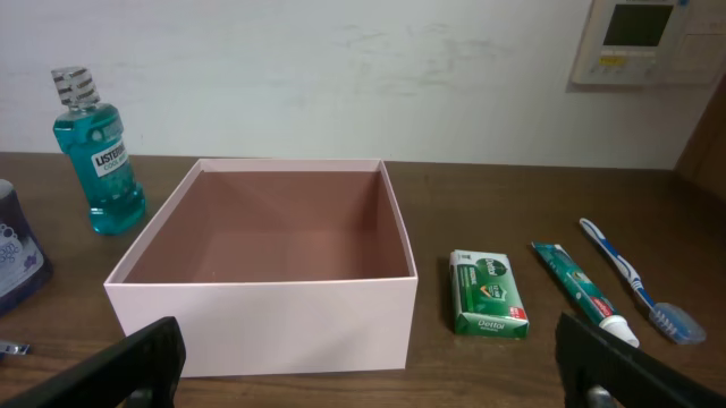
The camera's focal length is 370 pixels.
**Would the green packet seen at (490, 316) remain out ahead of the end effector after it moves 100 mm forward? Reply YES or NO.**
YES

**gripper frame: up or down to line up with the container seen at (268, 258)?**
For pointing at the container seen at (268, 258), the required vertical shift in the gripper frame is down.

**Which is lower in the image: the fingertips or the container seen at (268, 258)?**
In the image, the fingertips appear lower than the container seen at (268, 258).

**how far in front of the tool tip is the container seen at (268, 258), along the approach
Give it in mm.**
Counting only the direction the gripper points, the container seen at (268, 258) is ahead of the jaw tips by 258 mm.

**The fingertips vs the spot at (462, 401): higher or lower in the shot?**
In the shot, the fingertips appear higher than the spot at (462, 401).

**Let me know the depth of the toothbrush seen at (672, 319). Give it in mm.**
Measured from the camera, the toothbrush seen at (672, 319) is 313 mm away.

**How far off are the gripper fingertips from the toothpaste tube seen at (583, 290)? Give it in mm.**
From the end effector fingertips to the toothpaste tube seen at (583, 290) it is 318 mm.

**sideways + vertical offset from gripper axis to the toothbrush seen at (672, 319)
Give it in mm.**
The sideways and vertical offset from the gripper's axis to the toothbrush seen at (672, 319) is 267 mm to the right and 150 mm down.

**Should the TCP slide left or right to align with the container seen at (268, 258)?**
To line up with the container seen at (268, 258), the gripper must shift left.

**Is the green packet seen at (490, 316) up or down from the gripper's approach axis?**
In the end effector's frame, the vertical direction toward the green packet seen at (490, 316) is down.

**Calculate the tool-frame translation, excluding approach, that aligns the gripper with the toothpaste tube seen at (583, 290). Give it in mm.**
The alignment correction needed for the toothpaste tube seen at (583, 290) in the tool frame is 203 mm to the right and 141 mm down.

